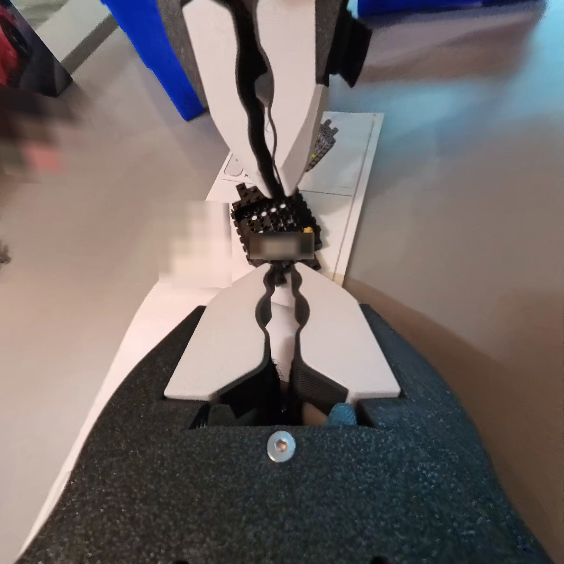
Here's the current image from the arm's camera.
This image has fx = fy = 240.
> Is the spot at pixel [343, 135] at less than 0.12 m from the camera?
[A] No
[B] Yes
[A]
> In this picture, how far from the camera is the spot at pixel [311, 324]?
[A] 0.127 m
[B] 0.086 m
[B]
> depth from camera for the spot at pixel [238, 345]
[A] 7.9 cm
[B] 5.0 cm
[A]
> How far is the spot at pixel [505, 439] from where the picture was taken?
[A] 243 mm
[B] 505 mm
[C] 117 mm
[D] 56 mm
[C]
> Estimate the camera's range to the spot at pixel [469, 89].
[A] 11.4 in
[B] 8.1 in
[B]
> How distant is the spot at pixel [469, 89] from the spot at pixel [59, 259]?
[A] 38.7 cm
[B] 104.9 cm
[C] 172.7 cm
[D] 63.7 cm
[A]
